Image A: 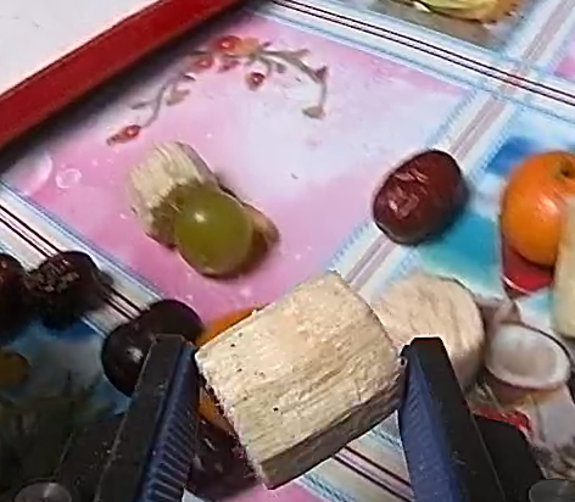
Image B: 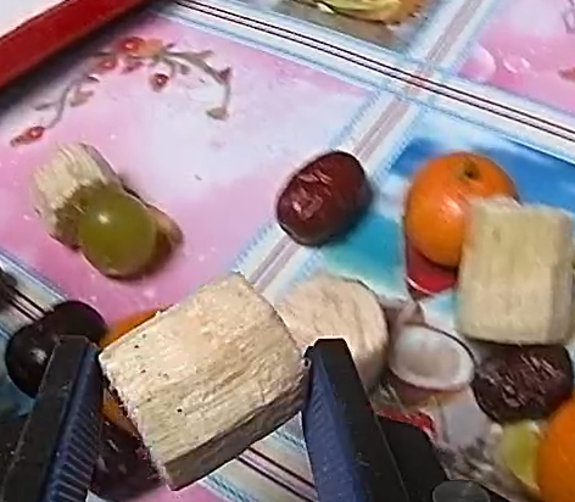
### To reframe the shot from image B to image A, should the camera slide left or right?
left

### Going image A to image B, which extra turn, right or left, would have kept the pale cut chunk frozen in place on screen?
left

